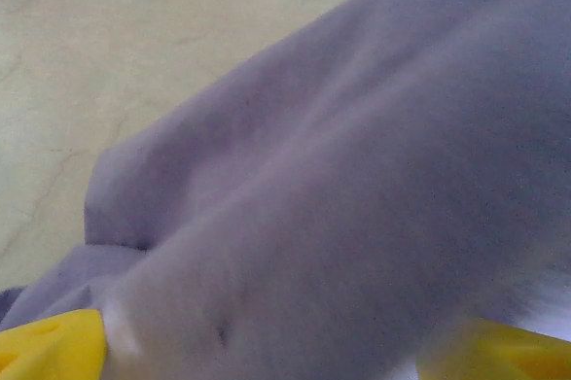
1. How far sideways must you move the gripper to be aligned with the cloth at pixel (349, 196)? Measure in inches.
Right by 0.8 in
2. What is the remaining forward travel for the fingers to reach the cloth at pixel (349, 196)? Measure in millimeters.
~5 mm
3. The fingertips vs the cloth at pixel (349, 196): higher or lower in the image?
Lower
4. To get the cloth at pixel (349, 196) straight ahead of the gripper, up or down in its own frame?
Up
